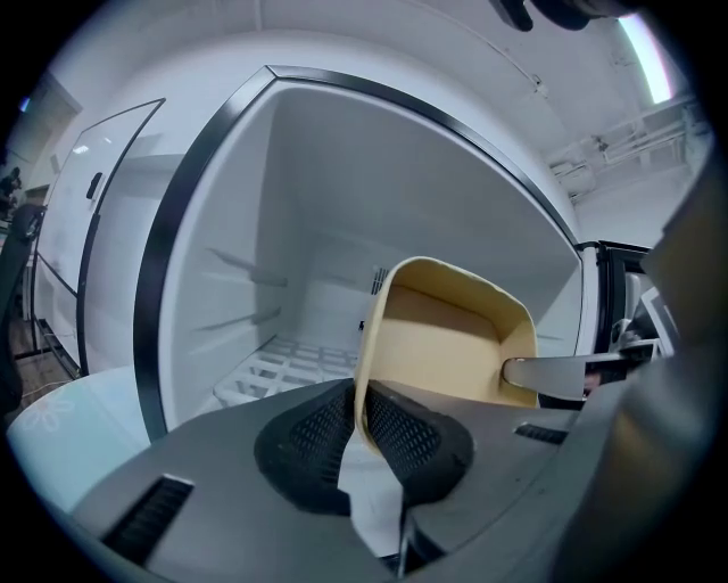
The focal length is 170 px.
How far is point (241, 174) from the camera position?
7.1 centimetres

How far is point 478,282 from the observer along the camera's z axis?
117 mm

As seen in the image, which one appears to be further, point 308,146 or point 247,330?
point 247,330

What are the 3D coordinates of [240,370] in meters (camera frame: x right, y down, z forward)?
(-0.117, 0.075, 0.134)

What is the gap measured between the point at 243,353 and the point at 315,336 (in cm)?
12.8

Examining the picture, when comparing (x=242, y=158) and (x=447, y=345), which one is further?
(x=447, y=345)

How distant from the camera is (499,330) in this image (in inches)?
5.62

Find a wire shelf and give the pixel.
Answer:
(279, 371)

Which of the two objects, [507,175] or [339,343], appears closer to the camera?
[507,175]

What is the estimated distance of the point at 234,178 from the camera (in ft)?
0.22

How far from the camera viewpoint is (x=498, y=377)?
0.445 feet

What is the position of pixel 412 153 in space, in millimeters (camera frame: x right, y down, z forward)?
(33, -95, 97)

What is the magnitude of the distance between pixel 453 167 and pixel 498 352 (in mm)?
171

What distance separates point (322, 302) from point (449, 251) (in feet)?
0.68

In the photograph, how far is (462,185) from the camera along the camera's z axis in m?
0.11

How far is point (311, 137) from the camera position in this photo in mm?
91

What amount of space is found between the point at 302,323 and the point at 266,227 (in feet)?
0.55

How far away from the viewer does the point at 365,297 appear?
28.1 centimetres
